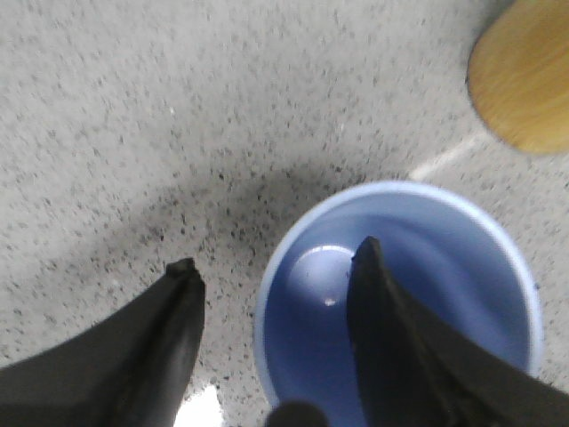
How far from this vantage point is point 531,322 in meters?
0.117

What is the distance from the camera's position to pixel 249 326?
214mm

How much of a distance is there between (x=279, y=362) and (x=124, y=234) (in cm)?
12.2

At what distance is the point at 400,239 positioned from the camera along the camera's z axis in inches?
6.31

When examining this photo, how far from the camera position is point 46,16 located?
229 mm

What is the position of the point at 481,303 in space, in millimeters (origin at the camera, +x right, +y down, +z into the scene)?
(60, 34, 135)

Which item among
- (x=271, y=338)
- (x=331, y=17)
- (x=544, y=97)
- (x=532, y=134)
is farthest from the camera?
(x=331, y=17)

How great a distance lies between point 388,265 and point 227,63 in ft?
0.439

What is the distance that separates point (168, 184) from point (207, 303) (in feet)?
0.206

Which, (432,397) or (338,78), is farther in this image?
(338,78)

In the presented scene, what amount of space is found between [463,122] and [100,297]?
0.207m

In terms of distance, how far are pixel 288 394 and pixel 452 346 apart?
5.7 cm

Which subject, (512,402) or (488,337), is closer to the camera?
(512,402)

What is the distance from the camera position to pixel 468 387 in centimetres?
6.8

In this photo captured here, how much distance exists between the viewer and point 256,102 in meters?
0.231

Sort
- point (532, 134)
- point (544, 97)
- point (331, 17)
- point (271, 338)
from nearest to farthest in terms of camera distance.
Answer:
point (271, 338) → point (544, 97) → point (532, 134) → point (331, 17)

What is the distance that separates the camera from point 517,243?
23.0 cm

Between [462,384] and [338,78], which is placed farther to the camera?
[338,78]

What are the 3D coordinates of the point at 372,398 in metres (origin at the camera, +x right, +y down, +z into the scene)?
(0.021, 0.048, 0.104)

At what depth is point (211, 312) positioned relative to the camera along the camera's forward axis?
0.701 feet

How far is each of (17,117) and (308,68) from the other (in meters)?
0.151

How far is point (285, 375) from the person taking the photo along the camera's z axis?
127 mm

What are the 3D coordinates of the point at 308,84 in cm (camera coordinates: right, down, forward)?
(1.3, -5.8, 23.4)
